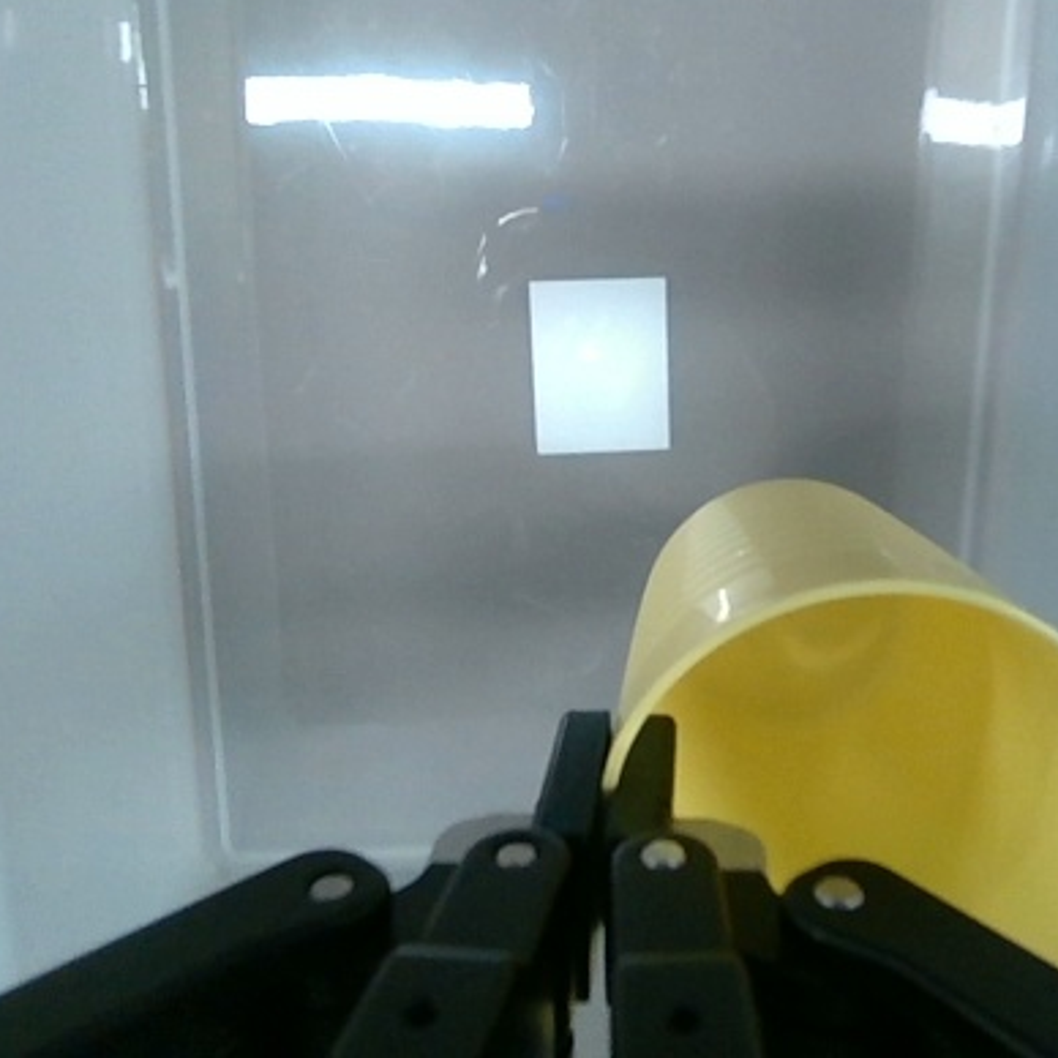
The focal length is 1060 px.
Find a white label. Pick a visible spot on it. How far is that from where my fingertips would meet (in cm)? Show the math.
Where the fingertips would meet: at (615, 814), depth: about 16.4 cm
White label: at (601, 364), depth: about 27.9 cm
Ahead = object depth - fingertip depth = 27.9 - 16.4 = 11.5 cm
Right of the fingertips: about -1.1 cm
Down from the fingertips: about -7.6 cm
Distance = sqrt(ahead^2 + right^2 + down^2) = sqrt(11.5^2 + (-1.1)^2 + (-7.6)^2) = 13.8 cm
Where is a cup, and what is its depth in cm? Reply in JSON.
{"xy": [893, 732], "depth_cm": 21.7}
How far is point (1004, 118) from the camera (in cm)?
27.7
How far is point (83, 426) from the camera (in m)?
0.229
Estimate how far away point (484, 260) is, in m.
0.271
